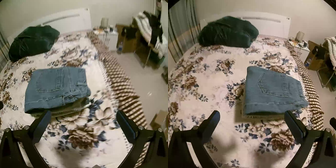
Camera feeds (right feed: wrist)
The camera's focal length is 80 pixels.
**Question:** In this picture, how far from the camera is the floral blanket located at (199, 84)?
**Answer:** I'd say 50.1 cm.

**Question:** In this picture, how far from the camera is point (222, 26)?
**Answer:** I'd say 79.4 cm.

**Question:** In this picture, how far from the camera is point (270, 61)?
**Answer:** I'd say 71.1 cm.

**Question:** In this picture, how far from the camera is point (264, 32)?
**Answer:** I'd say 126.0 cm.

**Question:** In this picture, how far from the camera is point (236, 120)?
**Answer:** I'd say 39.7 cm.

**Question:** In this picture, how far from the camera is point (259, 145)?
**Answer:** I'd say 32.4 cm.

